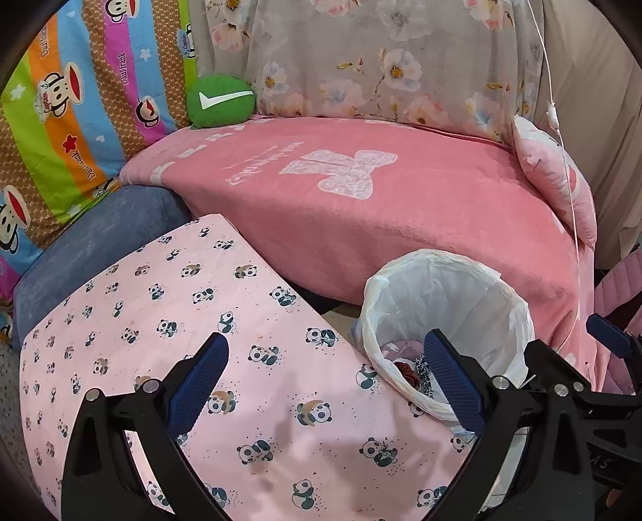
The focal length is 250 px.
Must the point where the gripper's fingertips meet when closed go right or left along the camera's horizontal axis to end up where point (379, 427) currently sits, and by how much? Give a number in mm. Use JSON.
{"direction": "right", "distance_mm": 52}

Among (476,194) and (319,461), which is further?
(476,194)

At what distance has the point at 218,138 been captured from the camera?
757 mm

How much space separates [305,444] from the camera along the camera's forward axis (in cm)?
18.9

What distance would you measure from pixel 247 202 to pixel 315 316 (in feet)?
1.00

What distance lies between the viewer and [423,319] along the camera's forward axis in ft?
1.42

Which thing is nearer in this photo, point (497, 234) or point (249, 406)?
point (249, 406)

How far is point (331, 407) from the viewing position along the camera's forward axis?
0.711 ft

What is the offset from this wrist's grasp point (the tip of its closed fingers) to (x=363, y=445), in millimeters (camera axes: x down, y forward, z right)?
(139, 56, 35)

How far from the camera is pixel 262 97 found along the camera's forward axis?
94.8 centimetres

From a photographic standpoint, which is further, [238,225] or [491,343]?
[238,225]

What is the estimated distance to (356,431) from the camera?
19.7 centimetres

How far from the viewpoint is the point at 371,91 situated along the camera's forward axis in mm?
772

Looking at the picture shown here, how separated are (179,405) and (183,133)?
1.19 m

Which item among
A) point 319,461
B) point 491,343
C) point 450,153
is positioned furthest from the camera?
point 450,153

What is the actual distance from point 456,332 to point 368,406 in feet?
0.90

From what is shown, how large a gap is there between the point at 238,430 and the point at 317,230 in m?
0.35

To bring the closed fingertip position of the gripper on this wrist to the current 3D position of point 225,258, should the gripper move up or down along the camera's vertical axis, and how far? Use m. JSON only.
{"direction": "up", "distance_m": 0.042}

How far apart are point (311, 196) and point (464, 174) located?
38.0 centimetres

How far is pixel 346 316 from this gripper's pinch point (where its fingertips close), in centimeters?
44.3

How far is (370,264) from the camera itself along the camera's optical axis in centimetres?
43.8

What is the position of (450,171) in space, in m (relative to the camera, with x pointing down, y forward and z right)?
(-0.220, 0.515, 0.297)

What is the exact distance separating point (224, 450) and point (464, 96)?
1071mm

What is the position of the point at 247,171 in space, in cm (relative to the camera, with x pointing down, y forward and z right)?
(-20.7, 51.4, -18.0)

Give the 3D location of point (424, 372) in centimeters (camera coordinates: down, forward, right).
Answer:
(19.2, 38.0, 17.1)

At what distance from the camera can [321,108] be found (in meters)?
0.92

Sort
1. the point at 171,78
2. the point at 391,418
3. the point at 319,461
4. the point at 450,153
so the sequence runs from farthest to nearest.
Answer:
the point at 171,78 → the point at 450,153 → the point at 391,418 → the point at 319,461
